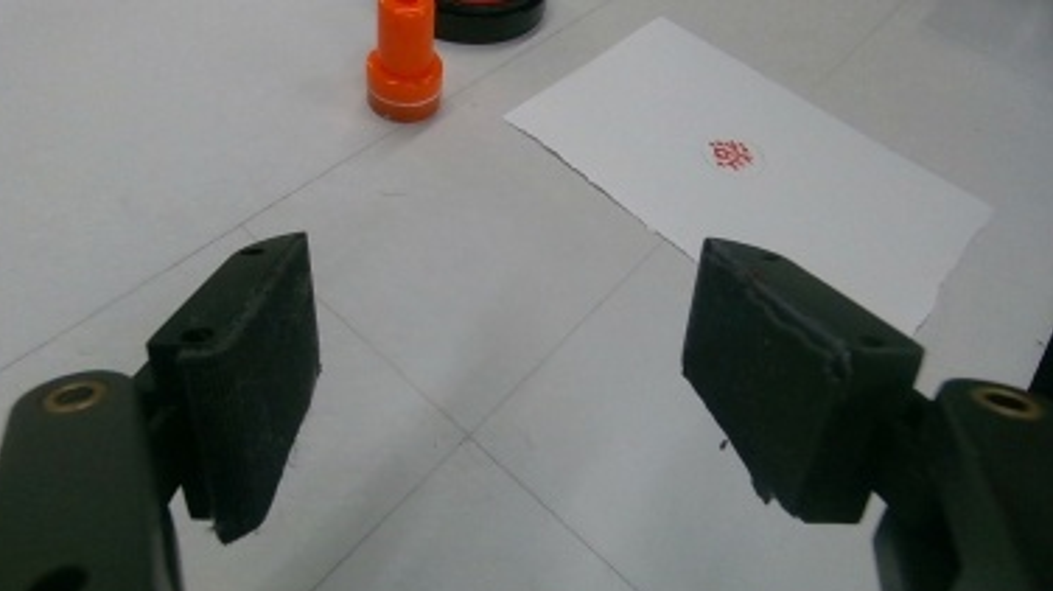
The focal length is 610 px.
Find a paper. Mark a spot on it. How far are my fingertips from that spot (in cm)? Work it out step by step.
Where the fingertips would meet: pixel (488, 310), depth ≈ 10.8 cm
Paper: pixel (715, 155), depth ≈ 21.7 cm
Ahead = object depth - fingertip depth = 21.7 - 10.8 = 10.9 cm
Right of the fingertips ≈ 8.6 cm
Down from the fingertips ≈ -6.0 cm
Straight-line distance = sqrt(ahead^2 + right^2 + down^2) = sqrt(10.9^2 + 8.6^2 + (-6.0)^2) = 15.1 cm
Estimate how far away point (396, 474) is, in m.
0.143
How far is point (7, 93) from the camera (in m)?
0.192
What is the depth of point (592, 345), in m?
0.168
